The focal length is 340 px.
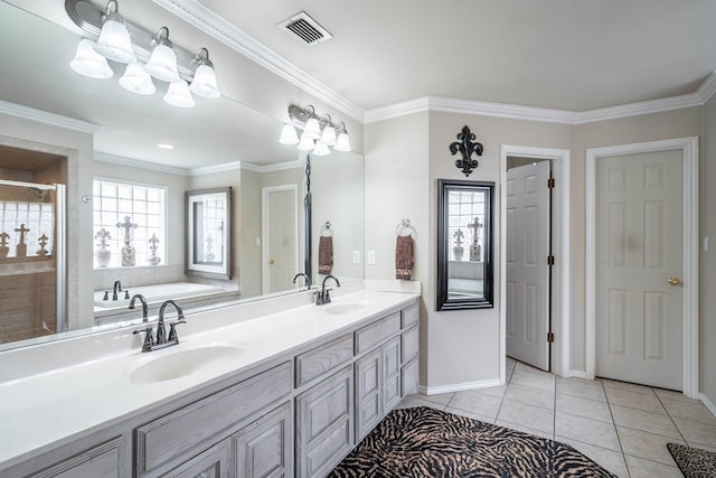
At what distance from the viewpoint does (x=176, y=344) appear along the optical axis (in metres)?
1.51

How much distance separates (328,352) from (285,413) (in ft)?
1.19

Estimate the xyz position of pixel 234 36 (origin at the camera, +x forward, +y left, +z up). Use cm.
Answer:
(186, 68, 111)

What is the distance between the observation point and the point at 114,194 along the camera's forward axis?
1.44 m

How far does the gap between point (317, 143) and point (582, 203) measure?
2.46 metres

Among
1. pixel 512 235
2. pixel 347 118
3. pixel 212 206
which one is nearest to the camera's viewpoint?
pixel 212 206

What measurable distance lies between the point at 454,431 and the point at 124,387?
1.99 metres

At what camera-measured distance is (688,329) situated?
274cm

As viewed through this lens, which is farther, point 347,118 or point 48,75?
point 347,118

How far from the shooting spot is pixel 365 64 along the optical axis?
224cm

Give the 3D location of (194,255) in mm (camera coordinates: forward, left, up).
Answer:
(1769, 859, -88)

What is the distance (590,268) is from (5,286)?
3.84 meters

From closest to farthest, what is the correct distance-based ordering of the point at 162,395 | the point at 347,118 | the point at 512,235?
the point at 162,395
the point at 347,118
the point at 512,235

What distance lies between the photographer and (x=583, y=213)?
10.1ft

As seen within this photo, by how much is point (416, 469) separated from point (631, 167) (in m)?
3.03

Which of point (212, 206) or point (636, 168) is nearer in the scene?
point (212, 206)

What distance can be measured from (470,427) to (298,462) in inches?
52.0

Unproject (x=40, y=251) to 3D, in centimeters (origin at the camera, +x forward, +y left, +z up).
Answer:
(124, 116, -5)

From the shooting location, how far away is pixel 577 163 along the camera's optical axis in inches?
122

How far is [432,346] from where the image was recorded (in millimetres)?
2822

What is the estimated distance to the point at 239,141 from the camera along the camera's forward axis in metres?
2.01

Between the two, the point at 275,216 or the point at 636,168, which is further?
the point at 636,168

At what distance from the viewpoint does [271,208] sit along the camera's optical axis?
2230 mm
